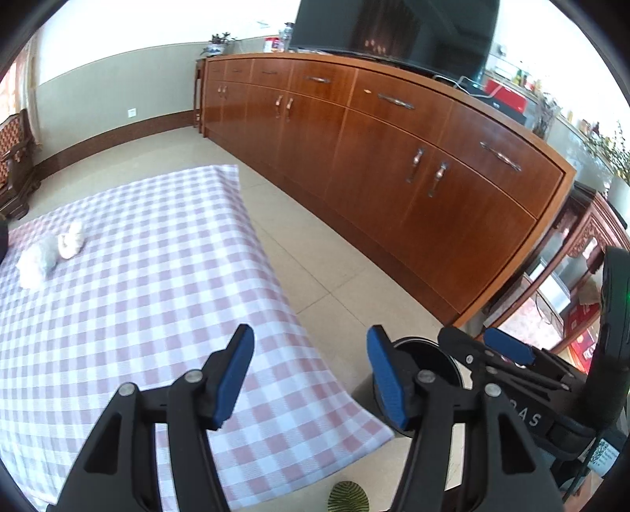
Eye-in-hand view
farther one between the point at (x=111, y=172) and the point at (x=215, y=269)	The point at (x=111, y=172)
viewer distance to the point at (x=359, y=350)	72.6 centimeters
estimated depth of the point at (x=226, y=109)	137.0 centimeters
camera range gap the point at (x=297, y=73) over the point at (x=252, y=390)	65.4 centimeters
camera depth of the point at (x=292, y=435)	16.0 centimeters
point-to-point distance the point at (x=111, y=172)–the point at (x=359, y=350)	200.2 centimeters
